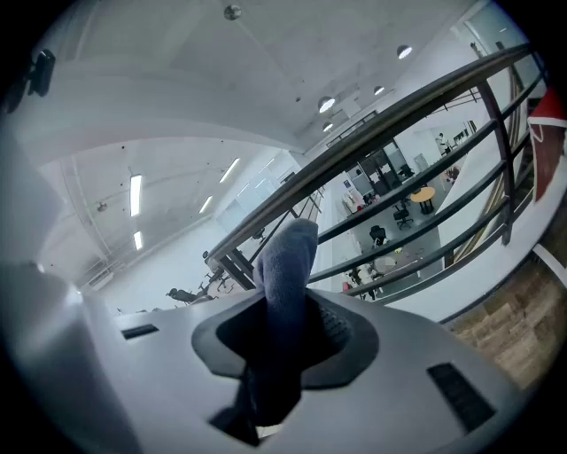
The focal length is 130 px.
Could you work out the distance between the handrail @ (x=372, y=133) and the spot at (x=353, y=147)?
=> 3.1 in
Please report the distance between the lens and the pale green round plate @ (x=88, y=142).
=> Not in frame
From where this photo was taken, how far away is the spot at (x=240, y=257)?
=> 29.4 in
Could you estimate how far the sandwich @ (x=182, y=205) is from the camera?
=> No sandwich visible
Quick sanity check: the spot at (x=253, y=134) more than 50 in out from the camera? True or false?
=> True
